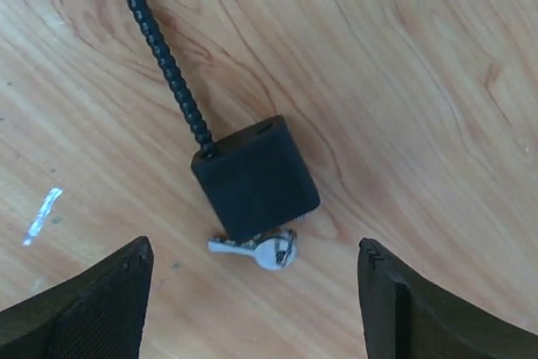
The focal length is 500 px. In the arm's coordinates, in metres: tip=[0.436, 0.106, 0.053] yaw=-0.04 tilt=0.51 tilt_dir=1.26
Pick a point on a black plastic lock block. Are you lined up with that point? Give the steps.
Black plastic lock block: at (255, 181)
Spot straight below the gripper: (251, 224)
Gap right in the picture ≈ 0.001 m
Gap up in the picture ≈ 0.016 m
Picture right, in the arm's axes = (cos(yaw), sin(yaw)) = (cos(-0.04), sin(-0.04)) = (0.999, -0.040)
Picture up, in the arm's axes = (-sin(yaw), cos(yaw)) = (0.040, 0.999)
Move = gap right * picture right + gap up * picture up = 0.001 * (0.999, -0.040) + 0.016 * (0.040, 0.999) = (0.002, 0.016) m
Goal = tip + move = (0.436, 0.106) + (0.002, 0.016) = (0.438, 0.122) m
Length of the move = sqrt(0.002^2 + 0.016^2) = 0.016 m
Lined up (within 0.02 m)? 0.016 < 0.02, so yes
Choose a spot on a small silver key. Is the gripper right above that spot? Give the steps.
Small silver key: at (272, 248)
Spot straight below the gripper: (251, 224)
Gap right in the picture ≈ 0.009 m
Gap up in the picture ≈ -0.018 m
Picture right, in the arm's axes = (cos(yaw), sin(yaw)) = (cos(-0.04), sin(-0.04)) = (0.999, -0.040)
Picture up, in the arm's axes = (-sin(yaw), cos(yaw)) = (0.040, 0.999)
Move = gap right * picture right + gap up * picture up = 0.009 * (0.999, -0.040) + (-0.018) * (0.040, 0.999) = (0.008, -0.018) m
Goal = tip + move = (0.436, 0.106) + (0.008, -0.018) = (0.444, 0.088) m
Length of the move = sqrt(0.008^2 + (-0.018)^2) = 0.01970 m
Lined up (within 0.02 m)? 0.01970 < 0.02, so yes
